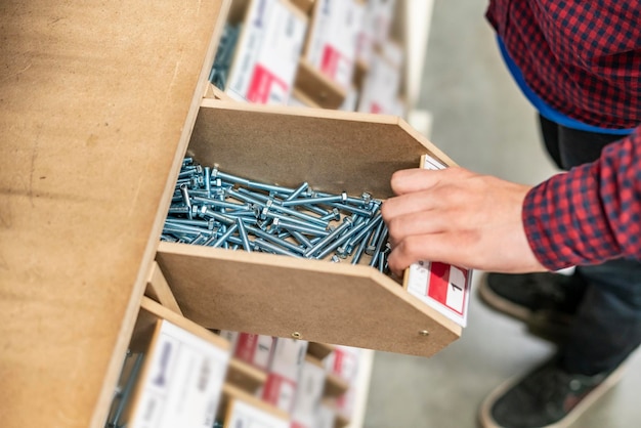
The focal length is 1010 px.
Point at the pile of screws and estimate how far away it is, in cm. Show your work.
Position in the image: (273, 219)
Endpoints: (173, 201), (386, 236)
Apparent size = √((386 − 173)² + (236 − 201)²) = 216 px
True size ≈ 20.3 cm
Depth = focal length × true size / apparent size = 1010 × 20.3 / 216 = 94.9 cm
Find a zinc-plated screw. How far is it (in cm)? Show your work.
Position in the image: (330, 238)
Endpoints: (305, 256), (350, 220)
Apparent size = √((350 − 305)² + (256 − 220)²) = 58 px
True size ≈ 5.4 cm
Depth = focal length × true size / apparent size = 1010 × 5.4 / 58 = 94.0 cm
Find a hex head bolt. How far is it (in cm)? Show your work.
Position in the image: (311, 201)
Endpoints: (281, 204), (341, 198)
Apparent size = √((341 − 281)² + (204 − 198)²) = 60 px
True size ≈ 5.8 cm
Depth = focal length × true size / apparent size = 1010 × 5.8 / 60 = 97.6 cm
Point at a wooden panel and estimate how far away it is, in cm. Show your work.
Position in the image: (300, 300)
Endpoints: (161, 267), (460, 333)
Apparent size = √((460 − 161)² + (333 − 267)²) = 306 px
True size ≈ 25.1 cm
Depth = focal length × true size / apparent size = 1010 × 25.1 / 306 = 82.8 cm
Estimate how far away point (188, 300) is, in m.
0.864
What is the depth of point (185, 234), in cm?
91.9
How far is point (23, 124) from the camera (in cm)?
84.5
